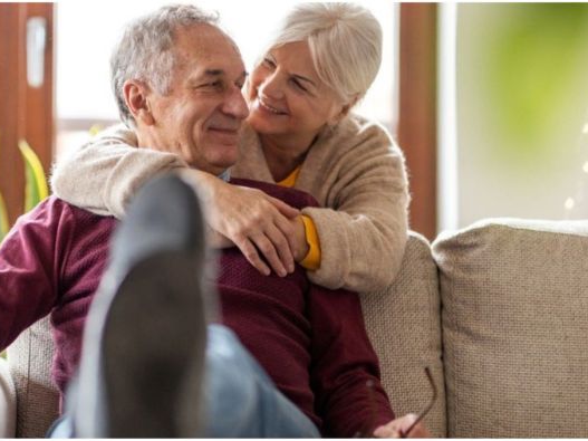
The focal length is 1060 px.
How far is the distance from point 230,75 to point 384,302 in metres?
0.48

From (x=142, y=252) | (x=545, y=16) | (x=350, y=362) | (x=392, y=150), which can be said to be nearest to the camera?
(x=142, y=252)

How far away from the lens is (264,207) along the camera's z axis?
66.7 inches

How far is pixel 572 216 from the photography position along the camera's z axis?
340cm

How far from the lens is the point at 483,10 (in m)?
3.33

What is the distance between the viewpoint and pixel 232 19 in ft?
11.6

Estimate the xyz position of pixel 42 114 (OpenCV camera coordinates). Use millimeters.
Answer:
(-817, -345, 3490)

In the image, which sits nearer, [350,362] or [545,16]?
[350,362]

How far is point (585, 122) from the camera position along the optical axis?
3398 millimetres

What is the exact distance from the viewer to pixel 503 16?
3.35 m

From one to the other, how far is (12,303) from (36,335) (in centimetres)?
15

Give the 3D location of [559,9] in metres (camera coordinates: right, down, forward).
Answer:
(0.84, -0.67, 3.37)

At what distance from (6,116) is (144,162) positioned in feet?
6.31

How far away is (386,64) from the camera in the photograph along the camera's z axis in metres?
3.58

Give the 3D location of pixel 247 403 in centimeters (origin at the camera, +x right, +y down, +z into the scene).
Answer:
(-5, 21, 120)

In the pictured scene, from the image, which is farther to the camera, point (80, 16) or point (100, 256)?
point (80, 16)

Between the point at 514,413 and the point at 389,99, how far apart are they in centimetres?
194

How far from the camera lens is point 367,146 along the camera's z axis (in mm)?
1987

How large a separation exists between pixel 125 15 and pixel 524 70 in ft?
4.36

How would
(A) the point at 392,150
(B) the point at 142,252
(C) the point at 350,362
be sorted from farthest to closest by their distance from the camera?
(A) the point at 392,150 → (C) the point at 350,362 → (B) the point at 142,252

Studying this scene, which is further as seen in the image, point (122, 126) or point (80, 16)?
point (80, 16)

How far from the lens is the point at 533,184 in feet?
11.1

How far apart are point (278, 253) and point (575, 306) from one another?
561 mm
